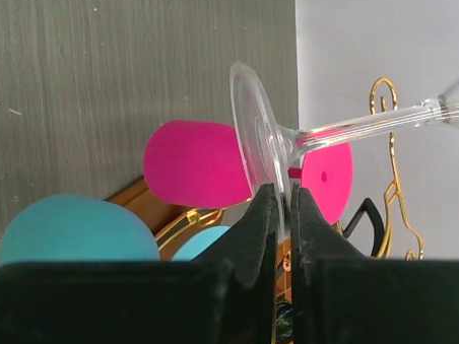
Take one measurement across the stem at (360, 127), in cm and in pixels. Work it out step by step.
Real size ≈ 6.5 cm
Edge pixels: (297, 143), (441, 107)
Size in pixels = √((441 - 297)² + (143 - 107)²) = 148 px
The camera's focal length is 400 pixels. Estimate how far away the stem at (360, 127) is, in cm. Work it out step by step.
Distance = focal length × real size / size in pixels = 400 × 6.5 / 148 = 17.6 cm
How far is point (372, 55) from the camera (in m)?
0.724
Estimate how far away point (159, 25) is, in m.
0.497
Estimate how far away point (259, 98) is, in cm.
15.3
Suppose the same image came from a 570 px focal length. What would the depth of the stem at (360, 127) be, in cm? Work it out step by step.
Distance = focal length × real size / size in pixels = 570 × 6.5 / 148 = 25.0 cm
